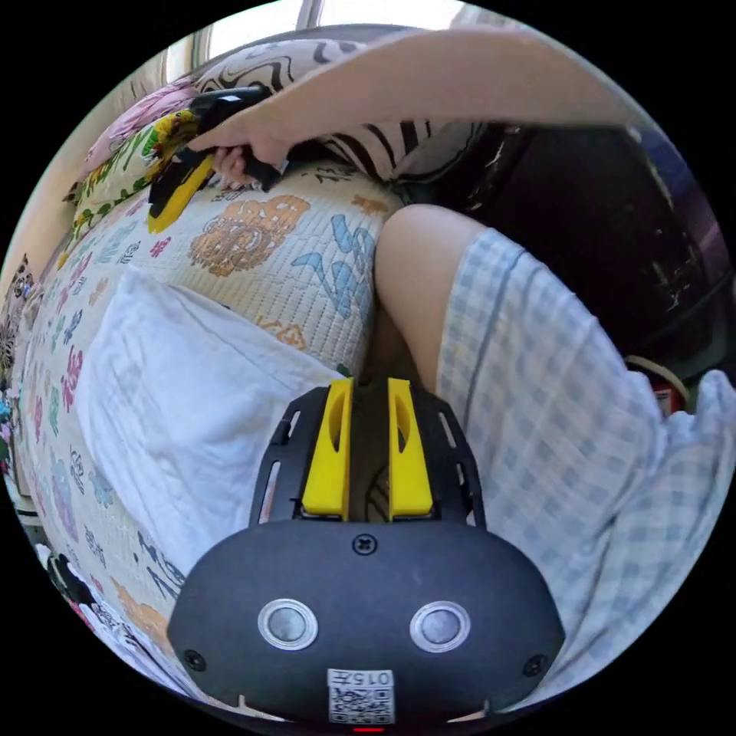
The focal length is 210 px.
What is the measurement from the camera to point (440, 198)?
0.33 m

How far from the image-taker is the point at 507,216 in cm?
26.7

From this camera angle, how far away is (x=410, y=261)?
25.6cm

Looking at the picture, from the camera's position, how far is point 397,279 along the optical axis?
0.27 meters

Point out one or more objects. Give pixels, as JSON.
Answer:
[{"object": "white t-shirt", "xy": [177, 399]}, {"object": "striped cushion", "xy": [383, 142]}]
